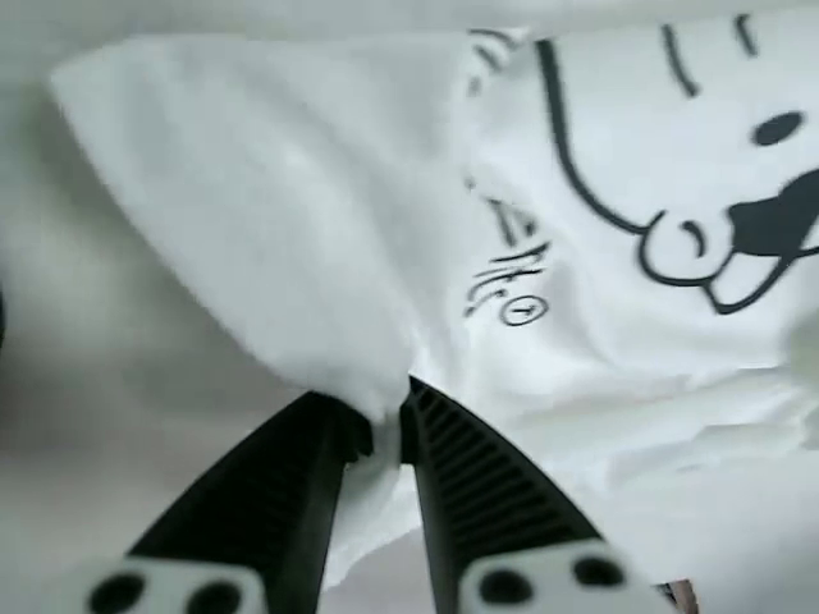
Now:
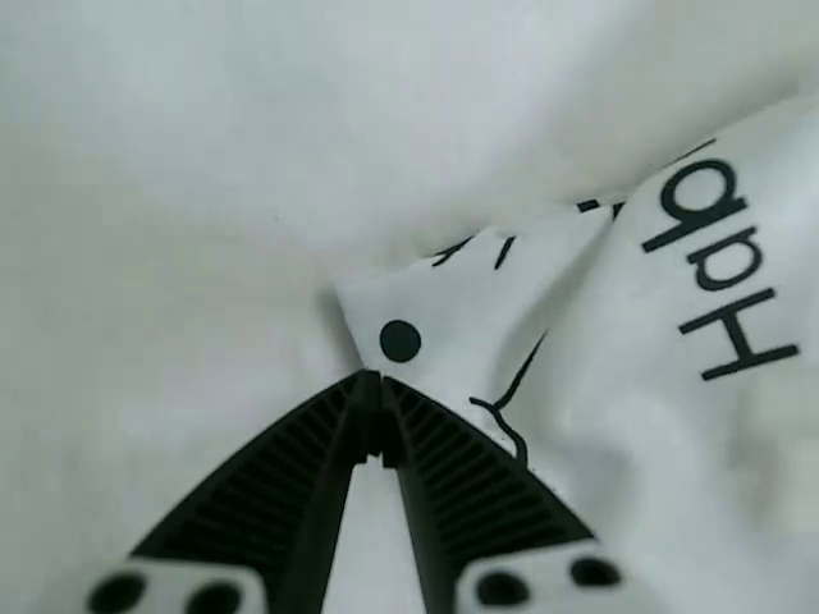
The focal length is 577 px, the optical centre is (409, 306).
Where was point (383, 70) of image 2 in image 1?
out of view
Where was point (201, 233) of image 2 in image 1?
out of view
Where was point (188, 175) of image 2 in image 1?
out of view
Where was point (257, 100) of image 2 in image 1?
out of view
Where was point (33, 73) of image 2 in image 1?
out of view
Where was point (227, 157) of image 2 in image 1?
out of view
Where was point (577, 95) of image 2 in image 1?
out of view
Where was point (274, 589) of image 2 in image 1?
on the gripper
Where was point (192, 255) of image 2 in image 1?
out of view
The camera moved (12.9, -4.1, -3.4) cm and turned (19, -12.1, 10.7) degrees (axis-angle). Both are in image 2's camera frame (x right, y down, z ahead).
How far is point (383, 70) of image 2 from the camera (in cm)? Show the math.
In image 1: out of view, so can't triangulate
Estimated depth ≈ 13.9 cm
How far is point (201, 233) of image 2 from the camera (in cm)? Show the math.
In image 1: out of view, so can't triangulate
Estimated depth ≈ 14.9 cm
